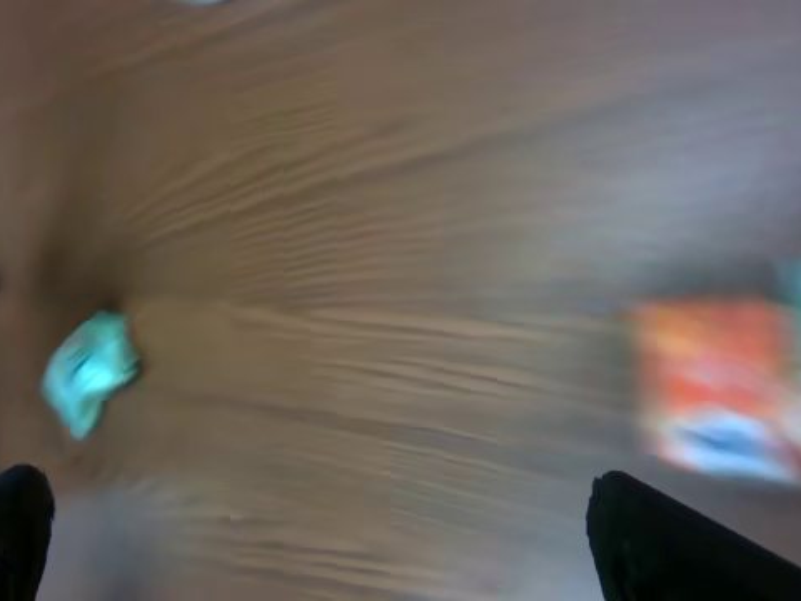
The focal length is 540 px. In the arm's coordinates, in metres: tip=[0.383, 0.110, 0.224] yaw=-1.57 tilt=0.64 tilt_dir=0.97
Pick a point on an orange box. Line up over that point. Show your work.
Orange box: pixel (713, 384)
Going straight down, the gripper lands at: (559, 332)
Offset right in the picture ≈ 0.069 m
Offset up in the picture ≈ -0.014 m
Picture right, in the arm's axes = (cos(yaw), sin(yaw)) = (cos(-1.57), sin(-1.57)) = (0.001, -1.000)
Picture up, in the arm's axes = (-sin(yaw), cos(yaw)) = (1.000, 0.001)
Move = offset right × picture right + offset up × picture up = 0.069 × (0.001, -1.000) + (-0.014) × (1.000, 0.001) = (-0.014, -0.069) m
New position = tip + move = (0.383, 0.110) + (-0.014, -0.069) = (0.369, 0.041) m
Length of the move = √((-0.014)² + (-0.069)²) = 0.070 m
Lined up before moving (within 0.02 m)? 0.070 ≥ 0.02, so no
